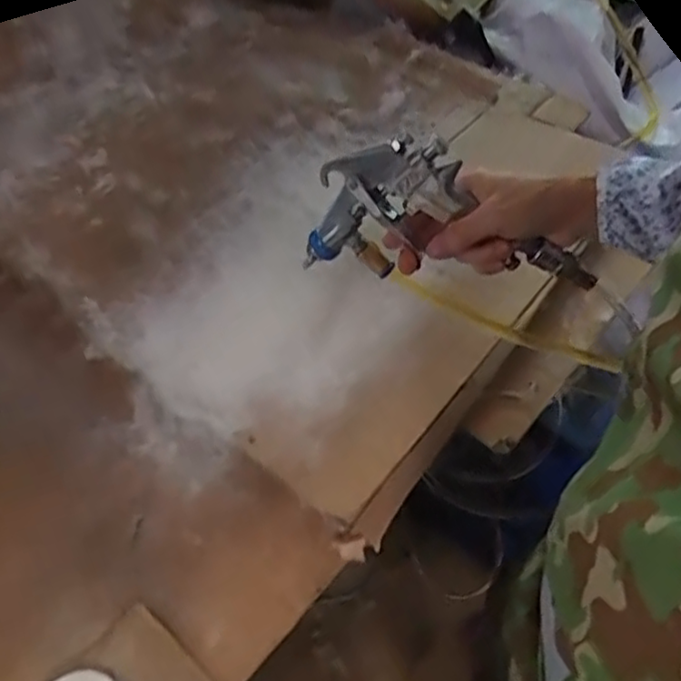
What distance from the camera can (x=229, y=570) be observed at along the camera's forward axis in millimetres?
540

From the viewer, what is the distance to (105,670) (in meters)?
0.48

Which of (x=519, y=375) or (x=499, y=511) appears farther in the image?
(x=499, y=511)

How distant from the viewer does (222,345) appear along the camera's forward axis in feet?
2.04

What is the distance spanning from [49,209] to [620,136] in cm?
69.3

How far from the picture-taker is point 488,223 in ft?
1.61

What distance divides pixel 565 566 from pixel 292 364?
12.48 inches

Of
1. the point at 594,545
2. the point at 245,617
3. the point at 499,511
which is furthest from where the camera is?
the point at 499,511

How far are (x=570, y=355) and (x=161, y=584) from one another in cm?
40.2

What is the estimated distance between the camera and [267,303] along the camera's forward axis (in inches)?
25.95

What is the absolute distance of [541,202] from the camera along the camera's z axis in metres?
0.48

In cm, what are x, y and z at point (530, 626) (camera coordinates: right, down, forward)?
(13.9, 20.9, 50.8)

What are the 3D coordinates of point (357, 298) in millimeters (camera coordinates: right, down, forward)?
(16, -40, 652)

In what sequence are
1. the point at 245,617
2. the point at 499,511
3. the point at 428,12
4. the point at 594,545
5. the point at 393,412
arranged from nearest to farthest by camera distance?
the point at 594,545 < the point at 245,617 < the point at 393,412 < the point at 499,511 < the point at 428,12

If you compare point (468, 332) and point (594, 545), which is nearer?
point (594, 545)

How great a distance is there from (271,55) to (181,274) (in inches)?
19.50

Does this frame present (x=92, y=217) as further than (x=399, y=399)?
Yes

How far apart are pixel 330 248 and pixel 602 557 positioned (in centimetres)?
31.7

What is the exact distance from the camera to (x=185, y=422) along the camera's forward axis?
1.947ft

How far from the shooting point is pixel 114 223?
27.47 inches

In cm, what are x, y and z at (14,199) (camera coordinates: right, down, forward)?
(-33.7, -14.6, 72.0)

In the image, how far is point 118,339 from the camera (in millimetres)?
614

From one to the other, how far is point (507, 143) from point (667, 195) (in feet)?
1.29
